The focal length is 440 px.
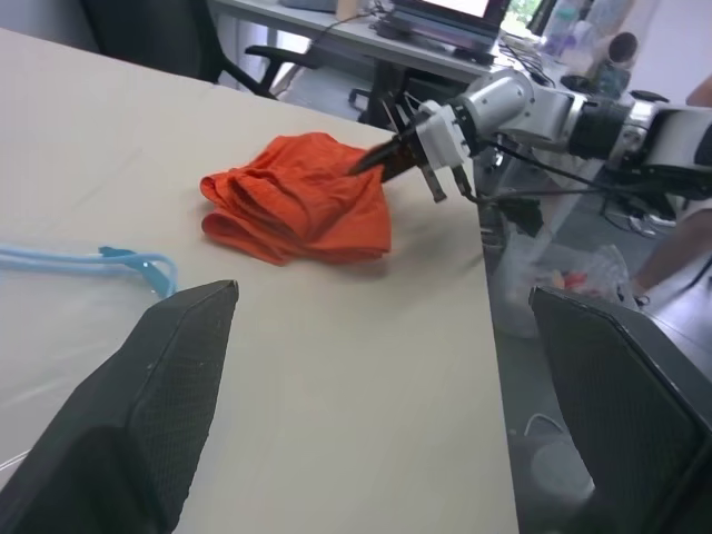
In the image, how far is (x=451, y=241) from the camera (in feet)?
1.694

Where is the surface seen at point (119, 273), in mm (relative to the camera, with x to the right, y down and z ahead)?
(-212, 4, 396)

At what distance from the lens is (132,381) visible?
0.061m

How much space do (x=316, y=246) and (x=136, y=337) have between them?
37.8cm

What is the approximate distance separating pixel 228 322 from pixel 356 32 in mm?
1270

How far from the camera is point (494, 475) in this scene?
31.2cm

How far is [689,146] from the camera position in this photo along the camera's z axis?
1.223 ft

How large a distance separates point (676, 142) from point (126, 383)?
0.461 m

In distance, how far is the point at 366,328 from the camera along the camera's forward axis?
0.403 meters

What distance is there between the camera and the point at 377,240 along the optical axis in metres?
0.444

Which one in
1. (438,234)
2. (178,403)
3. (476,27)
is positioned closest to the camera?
(178,403)

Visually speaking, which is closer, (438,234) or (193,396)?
(193,396)

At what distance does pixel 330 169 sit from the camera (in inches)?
19.30

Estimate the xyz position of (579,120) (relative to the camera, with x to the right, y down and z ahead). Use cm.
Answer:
(21.9, -14.6, 42.8)

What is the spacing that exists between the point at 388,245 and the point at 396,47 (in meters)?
0.912

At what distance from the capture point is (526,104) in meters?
0.438

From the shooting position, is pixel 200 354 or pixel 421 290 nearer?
pixel 200 354

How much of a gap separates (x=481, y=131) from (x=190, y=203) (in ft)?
1.068

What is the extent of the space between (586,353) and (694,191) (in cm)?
40.9

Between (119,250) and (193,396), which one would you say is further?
(119,250)

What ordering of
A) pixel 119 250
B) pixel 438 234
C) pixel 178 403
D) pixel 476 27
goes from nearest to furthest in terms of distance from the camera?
1. pixel 178 403
2. pixel 119 250
3. pixel 438 234
4. pixel 476 27

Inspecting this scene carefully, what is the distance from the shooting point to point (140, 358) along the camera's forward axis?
6.5 centimetres

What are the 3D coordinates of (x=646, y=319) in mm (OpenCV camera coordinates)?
(51, 9, 76)
